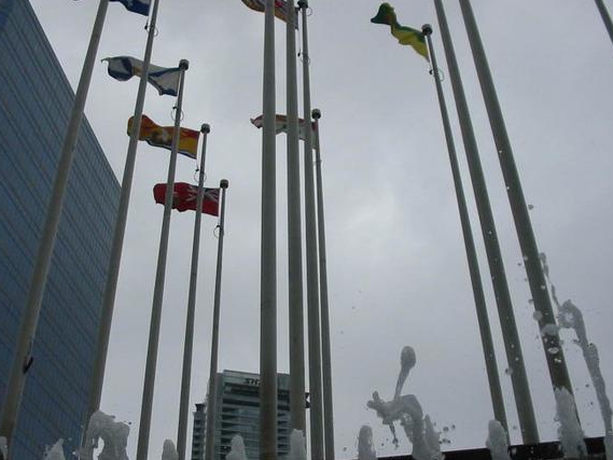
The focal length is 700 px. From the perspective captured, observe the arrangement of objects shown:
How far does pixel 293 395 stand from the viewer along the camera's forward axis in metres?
11.0

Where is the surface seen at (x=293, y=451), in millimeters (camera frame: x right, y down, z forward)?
(-139, 2383, 7499)

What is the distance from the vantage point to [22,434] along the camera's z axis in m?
67.7

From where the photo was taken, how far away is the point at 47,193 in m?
77.0

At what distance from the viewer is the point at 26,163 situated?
237ft

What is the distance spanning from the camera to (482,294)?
17523 millimetres

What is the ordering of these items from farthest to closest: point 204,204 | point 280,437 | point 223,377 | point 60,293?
point 60,293 → point 223,377 → point 280,437 → point 204,204

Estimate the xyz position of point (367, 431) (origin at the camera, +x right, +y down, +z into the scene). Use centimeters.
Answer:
(67, 220, 763)

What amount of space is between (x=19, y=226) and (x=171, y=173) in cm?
5623

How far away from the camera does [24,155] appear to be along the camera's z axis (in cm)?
7190

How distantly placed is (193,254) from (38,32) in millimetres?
62313

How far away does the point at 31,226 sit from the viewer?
7317cm

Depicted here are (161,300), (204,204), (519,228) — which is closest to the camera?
(519,228)

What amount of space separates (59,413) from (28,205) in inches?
946

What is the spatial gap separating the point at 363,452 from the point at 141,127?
674 inches

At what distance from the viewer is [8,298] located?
67553 mm

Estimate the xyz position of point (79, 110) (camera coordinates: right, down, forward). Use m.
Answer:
(-4.79, -2.52, 14.65)

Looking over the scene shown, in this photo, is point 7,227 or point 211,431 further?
point 7,227

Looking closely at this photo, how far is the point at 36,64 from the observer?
7545 centimetres

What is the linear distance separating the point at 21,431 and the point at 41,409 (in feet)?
18.6

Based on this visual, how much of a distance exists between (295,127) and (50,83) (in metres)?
72.2

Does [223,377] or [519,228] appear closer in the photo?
[519,228]
